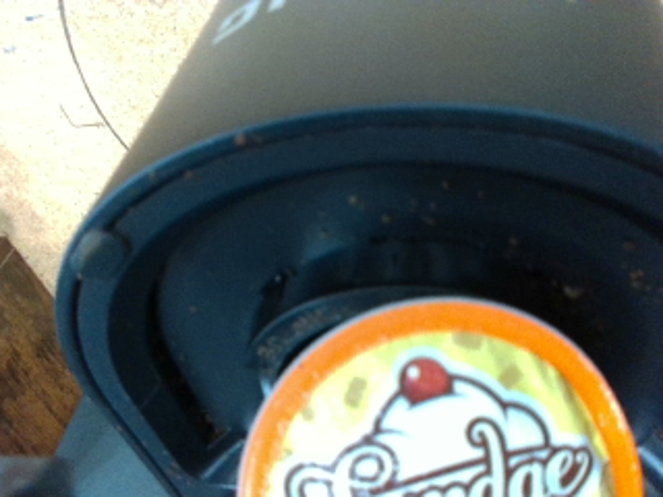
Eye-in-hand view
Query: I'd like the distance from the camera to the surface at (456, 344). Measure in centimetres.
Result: 8.1 cm
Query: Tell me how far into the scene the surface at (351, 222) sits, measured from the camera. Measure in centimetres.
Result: 9.2 cm
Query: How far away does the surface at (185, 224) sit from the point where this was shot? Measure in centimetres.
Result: 9.0 cm
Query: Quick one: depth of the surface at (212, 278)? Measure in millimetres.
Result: 105 mm
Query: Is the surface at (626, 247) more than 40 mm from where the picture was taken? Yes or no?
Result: yes
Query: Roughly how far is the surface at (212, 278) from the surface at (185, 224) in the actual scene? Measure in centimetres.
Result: 1.7 cm
